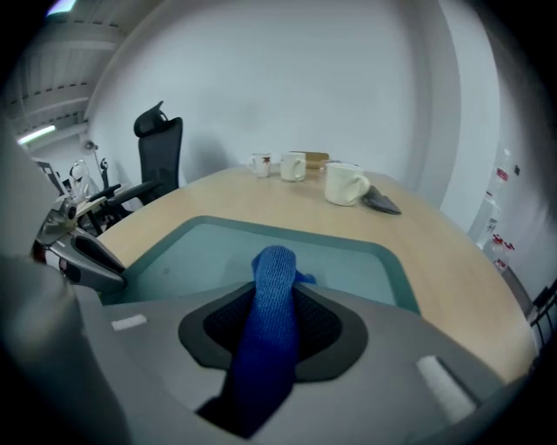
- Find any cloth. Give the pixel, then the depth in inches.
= (274, 288), 3 in
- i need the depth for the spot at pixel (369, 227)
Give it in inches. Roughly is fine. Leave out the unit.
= 9
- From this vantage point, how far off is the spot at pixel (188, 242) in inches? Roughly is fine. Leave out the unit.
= 7
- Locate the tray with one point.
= (191, 256)
